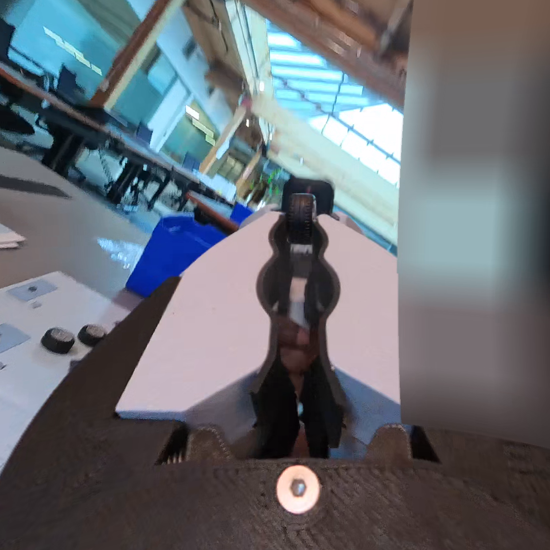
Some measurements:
Tell me the depth offset from the spot at (273, 531) to the spot at (179, 336).
0.03 m

Tell me the distance between the camera and the spot at (148, 27).
4.07 m

How far does the spot at (65, 150) sit from the spot at (179, 336)?
3.59 m

camera to the spot at (334, 310) distance pls
0.08 m

Roughly how far is the spot at (334, 310) from the spot at (65, 87) in the actual scene?
4.55 m

Tell me the distance between the camera and the spot at (65, 150).
3.04 m

